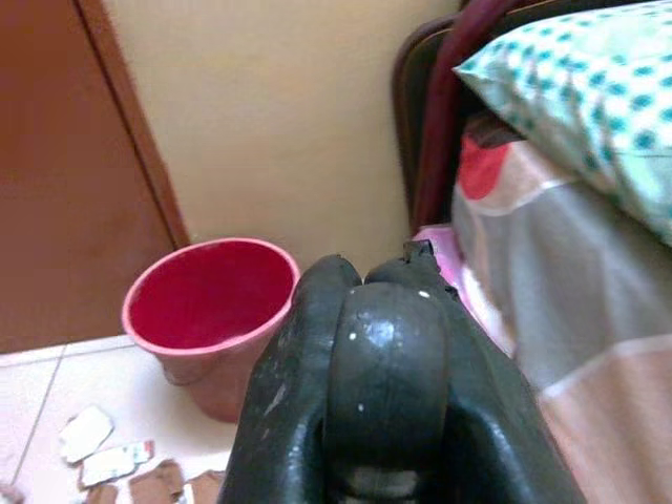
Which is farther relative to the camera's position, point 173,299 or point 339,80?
point 173,299

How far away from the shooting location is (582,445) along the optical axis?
1.391ft

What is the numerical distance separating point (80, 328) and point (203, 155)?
50.7cm

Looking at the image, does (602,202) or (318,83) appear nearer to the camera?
(602,202)

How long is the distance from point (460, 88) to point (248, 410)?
606 mm

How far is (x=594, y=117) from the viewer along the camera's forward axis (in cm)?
39.8

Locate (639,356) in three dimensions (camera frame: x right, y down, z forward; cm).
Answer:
(25.6, 9.6, 36.5)

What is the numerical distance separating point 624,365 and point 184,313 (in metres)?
0.72

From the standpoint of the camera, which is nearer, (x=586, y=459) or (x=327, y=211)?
(x=586, y=459)

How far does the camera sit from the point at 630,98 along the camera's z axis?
1.245 feet

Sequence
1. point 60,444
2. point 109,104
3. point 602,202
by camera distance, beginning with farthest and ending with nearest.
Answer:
point 60,444 → point 109,104 → point 602,202

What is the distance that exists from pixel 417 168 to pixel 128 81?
19.46 inches

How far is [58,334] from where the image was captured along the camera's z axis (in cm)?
92.3

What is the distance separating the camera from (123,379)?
34.89 inches

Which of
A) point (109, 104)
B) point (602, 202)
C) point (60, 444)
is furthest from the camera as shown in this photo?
point (60, 444)

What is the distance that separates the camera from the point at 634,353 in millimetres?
369

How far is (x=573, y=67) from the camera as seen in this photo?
1.419 feet

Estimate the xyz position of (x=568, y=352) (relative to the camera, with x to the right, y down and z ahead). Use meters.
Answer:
(0.235, 0.112, 0.439)

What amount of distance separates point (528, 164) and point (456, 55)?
18.9cm

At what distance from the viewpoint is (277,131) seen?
73.9 cm

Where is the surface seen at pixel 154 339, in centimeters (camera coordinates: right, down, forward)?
(-33.1, 16.9, 75.1)

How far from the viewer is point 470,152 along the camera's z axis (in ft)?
1.95

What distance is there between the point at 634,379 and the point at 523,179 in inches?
9.30
